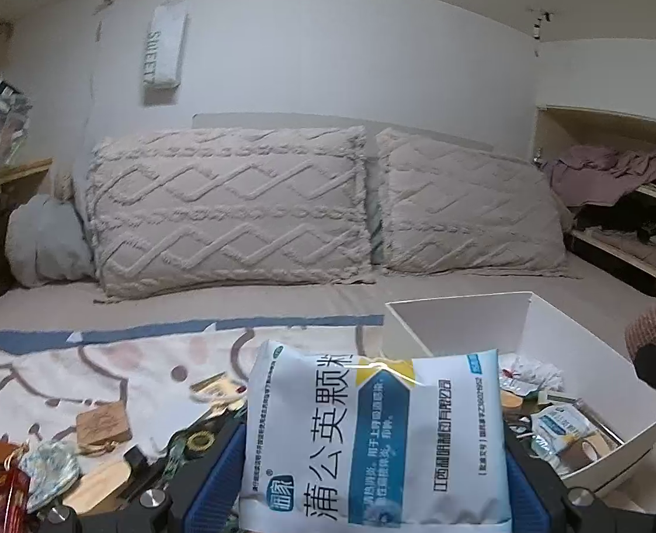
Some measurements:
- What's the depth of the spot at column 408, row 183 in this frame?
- 88.3 cm
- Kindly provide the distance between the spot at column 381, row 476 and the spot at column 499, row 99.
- 161.0 cm
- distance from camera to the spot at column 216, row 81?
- 106.7 cm
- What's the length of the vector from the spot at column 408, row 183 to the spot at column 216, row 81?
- 74.5 cm
